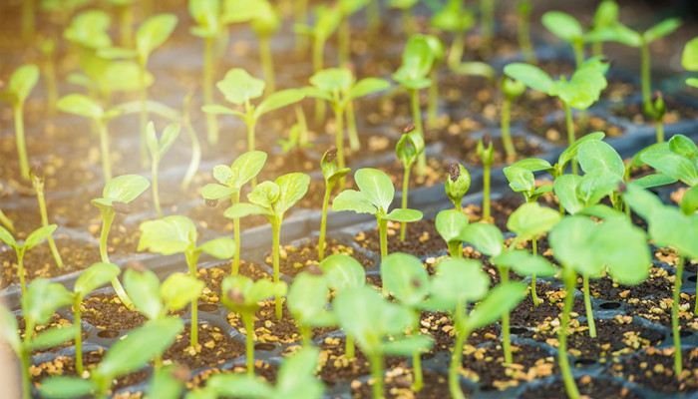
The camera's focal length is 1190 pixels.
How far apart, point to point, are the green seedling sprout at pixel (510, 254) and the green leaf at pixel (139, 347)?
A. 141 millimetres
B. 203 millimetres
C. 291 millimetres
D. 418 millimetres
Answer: A
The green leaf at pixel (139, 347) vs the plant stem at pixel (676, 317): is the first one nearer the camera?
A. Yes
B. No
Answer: A
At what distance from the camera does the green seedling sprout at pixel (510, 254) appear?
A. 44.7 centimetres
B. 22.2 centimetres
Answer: A
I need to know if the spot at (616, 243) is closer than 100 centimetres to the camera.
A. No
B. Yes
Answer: B
